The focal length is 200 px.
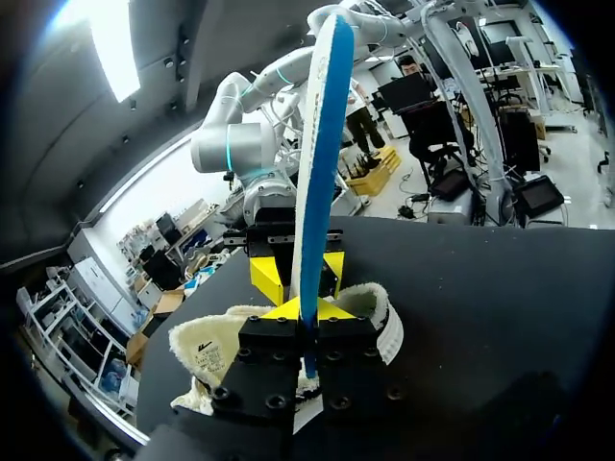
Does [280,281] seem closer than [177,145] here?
Yes

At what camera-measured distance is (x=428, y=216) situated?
0.938 metres

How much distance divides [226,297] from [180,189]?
4465mm

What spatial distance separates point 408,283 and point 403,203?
1754mm

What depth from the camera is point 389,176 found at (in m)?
2.352

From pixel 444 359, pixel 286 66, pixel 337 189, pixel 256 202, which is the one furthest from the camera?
pixel 337 189

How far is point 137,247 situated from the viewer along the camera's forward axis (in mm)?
3332

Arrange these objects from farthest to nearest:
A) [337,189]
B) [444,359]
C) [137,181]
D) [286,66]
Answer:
[137,181] → [337,189] → [286,66] → [444,359]

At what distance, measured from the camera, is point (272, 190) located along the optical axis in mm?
303

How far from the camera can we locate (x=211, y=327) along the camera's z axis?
13.5 centimetres

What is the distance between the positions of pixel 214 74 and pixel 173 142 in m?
1.747

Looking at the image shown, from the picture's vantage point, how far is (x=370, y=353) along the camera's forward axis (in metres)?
0.065

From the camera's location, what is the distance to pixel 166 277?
2775 millimetres

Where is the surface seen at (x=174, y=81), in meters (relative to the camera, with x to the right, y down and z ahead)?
(-2.428, -2.595, 2.333)

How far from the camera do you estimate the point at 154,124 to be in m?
2.995

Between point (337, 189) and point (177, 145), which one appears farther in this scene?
point (177, 145)

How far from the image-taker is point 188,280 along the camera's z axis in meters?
1.284

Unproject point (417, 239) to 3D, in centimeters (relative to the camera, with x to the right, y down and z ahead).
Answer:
(14.3, 1.9, 24.1)

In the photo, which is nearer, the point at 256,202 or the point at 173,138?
the point at 256,202

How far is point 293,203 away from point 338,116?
9.08 inches

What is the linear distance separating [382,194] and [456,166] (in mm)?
889

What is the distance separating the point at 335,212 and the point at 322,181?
5.814 feet

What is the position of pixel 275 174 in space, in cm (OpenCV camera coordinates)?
(-6.1, -9.1, 35.1)
